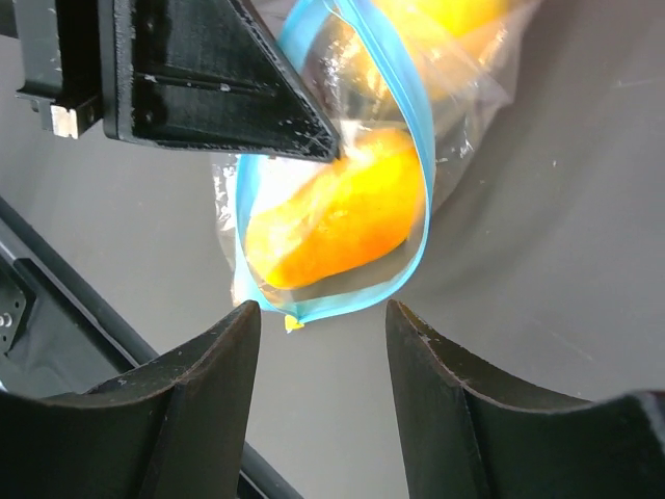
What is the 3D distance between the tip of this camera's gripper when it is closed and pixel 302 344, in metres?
0.121

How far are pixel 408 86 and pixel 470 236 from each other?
0.106 metres

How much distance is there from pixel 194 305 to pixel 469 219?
0.201 metres

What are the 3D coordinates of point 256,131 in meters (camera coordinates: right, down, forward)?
(-0.030, -0.048, 0.161)

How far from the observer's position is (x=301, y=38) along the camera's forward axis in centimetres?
15.0

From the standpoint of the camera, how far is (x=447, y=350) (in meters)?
0.096

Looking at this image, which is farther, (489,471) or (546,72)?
(546,72)

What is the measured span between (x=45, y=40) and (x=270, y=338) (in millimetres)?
202

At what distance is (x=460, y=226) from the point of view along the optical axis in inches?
8.61

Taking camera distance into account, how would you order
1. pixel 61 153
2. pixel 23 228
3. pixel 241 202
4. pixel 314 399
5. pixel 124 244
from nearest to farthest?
1. pixel 241 202
2. pixel 314 399
3. pixel 124 244
4. pixel 61 153
5. pixel 23 228

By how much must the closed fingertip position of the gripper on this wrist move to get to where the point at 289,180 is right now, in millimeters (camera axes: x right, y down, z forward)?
(-15, -52, 27)

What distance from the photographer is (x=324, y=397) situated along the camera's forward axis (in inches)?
10.15

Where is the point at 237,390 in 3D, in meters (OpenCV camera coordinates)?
(-0.025, 0.037, 0.109)

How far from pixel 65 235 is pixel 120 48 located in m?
0.294

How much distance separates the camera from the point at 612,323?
19.2 cm

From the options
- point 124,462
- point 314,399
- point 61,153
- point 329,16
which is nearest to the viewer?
point 124,462

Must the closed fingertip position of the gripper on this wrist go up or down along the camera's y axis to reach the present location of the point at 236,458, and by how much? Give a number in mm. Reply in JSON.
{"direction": "down", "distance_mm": 36}

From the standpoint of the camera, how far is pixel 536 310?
20.5cm

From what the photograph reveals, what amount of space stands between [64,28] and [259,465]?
272 mm

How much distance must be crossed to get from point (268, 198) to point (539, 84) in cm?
14.5

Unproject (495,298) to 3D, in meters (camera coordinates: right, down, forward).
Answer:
(0.085, 0.024, 0.213)

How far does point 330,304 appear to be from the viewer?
22.9 centimetres

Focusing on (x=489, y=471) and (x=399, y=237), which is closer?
(x=489, y=471)

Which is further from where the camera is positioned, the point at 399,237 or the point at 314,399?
the point at 314,399

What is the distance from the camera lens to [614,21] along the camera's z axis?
18.6 cm

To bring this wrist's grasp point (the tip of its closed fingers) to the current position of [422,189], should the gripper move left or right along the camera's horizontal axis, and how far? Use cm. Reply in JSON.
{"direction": "right", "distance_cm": 4.3}

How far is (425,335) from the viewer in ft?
0.350
